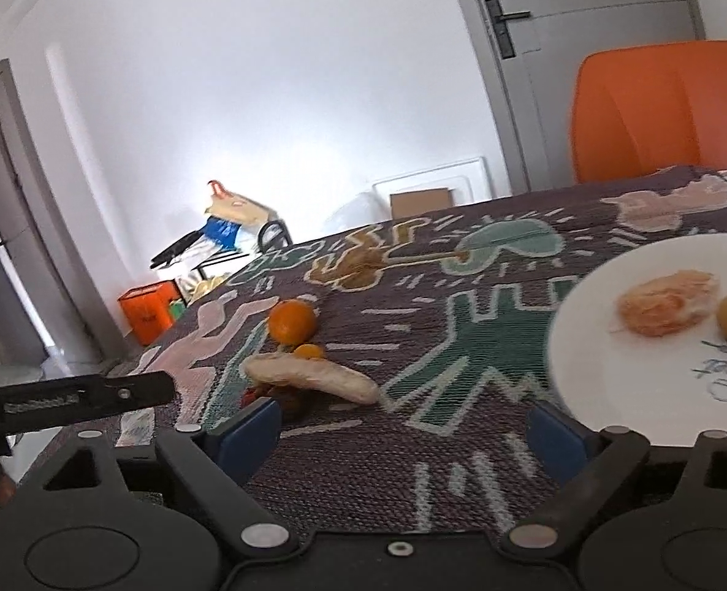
Prompt: What's the range from the camera to the surface at [253, 305]? Report lengths in cm. Roughly is fine.
Response: 50

Prompt: is the peeled citrus at [666, 302] closer than 10 centimetres to the camera
Response: No.

Prompt: Checking: how far is the white plate at [621, 387] from the peeled citrus at [666, 302]? Report lengths in cm. Roughly is fine.
Response: 6

Prompt: Could you check which is nearer to the camera, the white plate at [621, 387] or the surface at [14, 329]?
Response: white plate at [621, 387]

Prompt: Is the gap between the camera and the surface at [652, 108] smaller than 29 centimetres?
Response: No.

Prompt: Give me the range from the camera to the surface at [145, 480]. Report lengths in cm. Roughly is fine.
Response: 8

